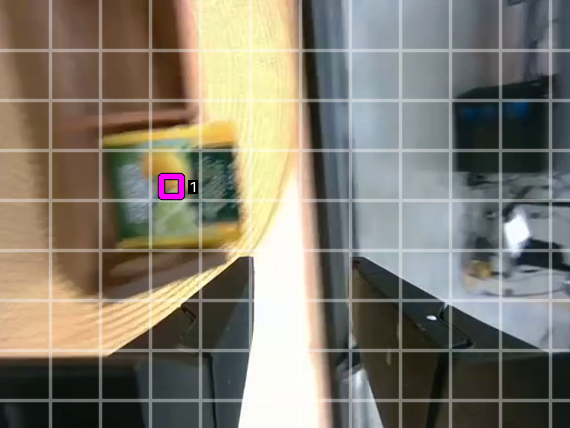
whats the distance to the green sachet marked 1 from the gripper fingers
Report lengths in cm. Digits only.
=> 11.2
